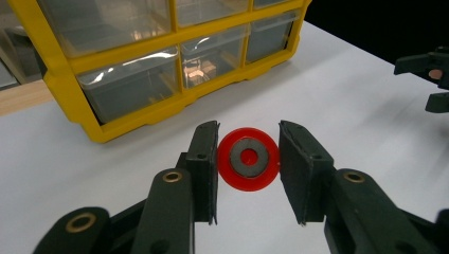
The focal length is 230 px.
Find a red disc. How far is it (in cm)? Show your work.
Position in the image: (245, 183)
Endpoints: (248, 128), (248, 191)
Span in pixels = 191 − 128 = 63 px
True span ≈ 2.4 cm
Distance from the camera = focal length × true span / span in pixels = 230 × 2.4 / 63 = 8.8 cm
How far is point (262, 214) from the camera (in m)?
0.26
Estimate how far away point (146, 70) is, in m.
0.28
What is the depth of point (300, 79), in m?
0.43
